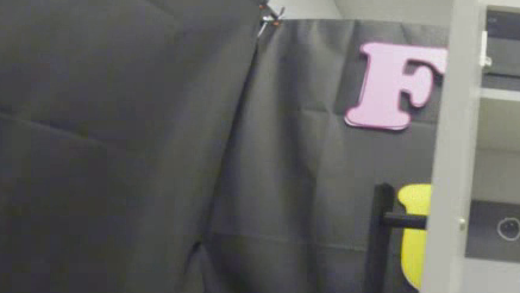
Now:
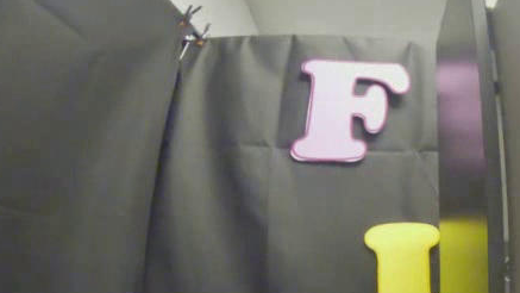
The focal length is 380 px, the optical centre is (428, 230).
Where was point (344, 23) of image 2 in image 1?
[411, 11]
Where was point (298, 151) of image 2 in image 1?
[350, 118]
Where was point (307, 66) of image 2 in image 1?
[365, 47]
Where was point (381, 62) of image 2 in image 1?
[430, 47]
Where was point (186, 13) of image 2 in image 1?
out of view
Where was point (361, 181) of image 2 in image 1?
[403, 147]
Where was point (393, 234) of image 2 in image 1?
[421, 192]
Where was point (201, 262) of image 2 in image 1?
[258, 202]
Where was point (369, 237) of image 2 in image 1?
[402, 194]
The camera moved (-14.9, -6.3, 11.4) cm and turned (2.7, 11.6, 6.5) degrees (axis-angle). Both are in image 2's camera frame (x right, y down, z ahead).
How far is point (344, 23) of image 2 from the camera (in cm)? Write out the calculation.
In image 1: (411, 11)
Lens distortion: too large to triangulate
Estimated depth ~ 238.7 cm
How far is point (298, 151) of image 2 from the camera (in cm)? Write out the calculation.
In image 1: (350, 118)
Lens distortion: too large to triangulate
Estimated depth ~ 86.8 cm
